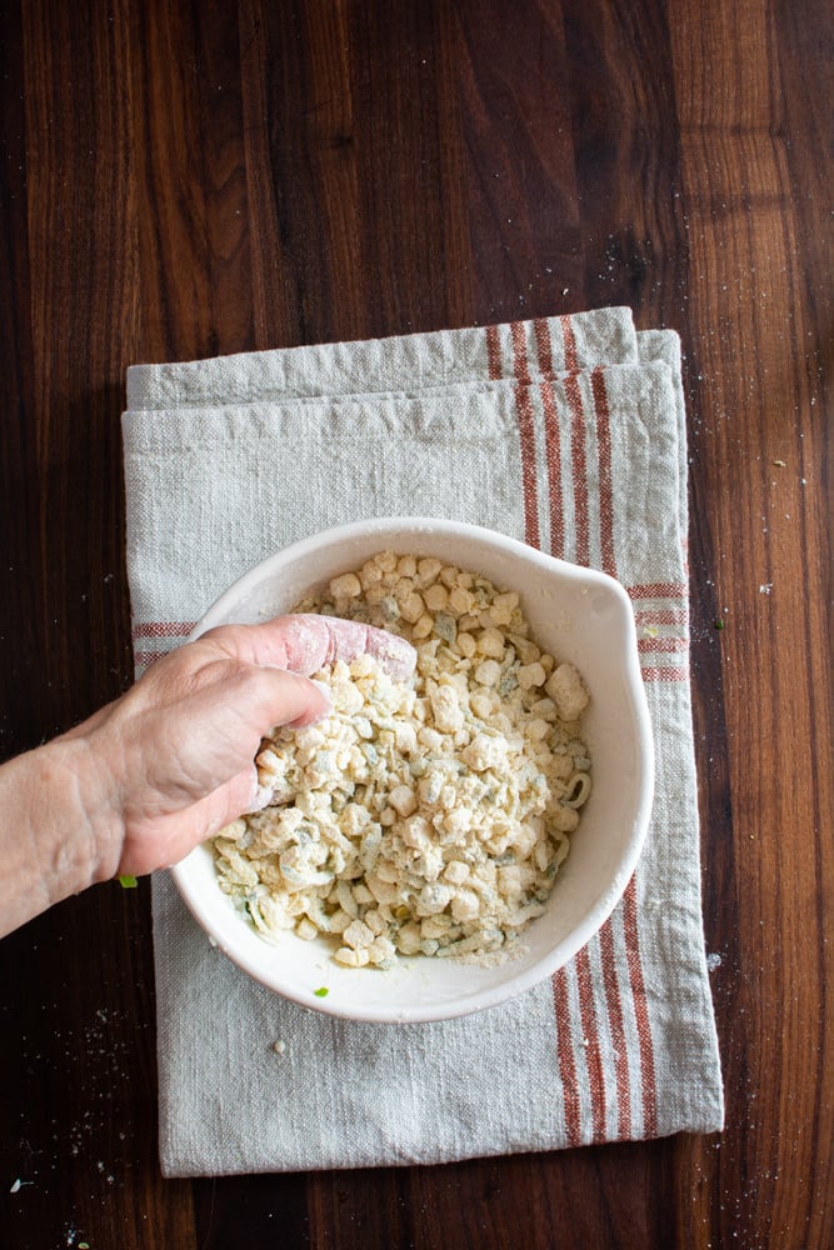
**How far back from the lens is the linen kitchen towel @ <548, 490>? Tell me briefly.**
About 83.1 cm.

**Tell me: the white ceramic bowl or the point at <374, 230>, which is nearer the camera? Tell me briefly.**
Should be the white ceramic bowl.

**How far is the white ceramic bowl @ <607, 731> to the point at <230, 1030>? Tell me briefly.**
approx 25.0 cm

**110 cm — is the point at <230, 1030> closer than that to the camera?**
yes

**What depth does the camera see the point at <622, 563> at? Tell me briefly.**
82.6 cm from the camera.

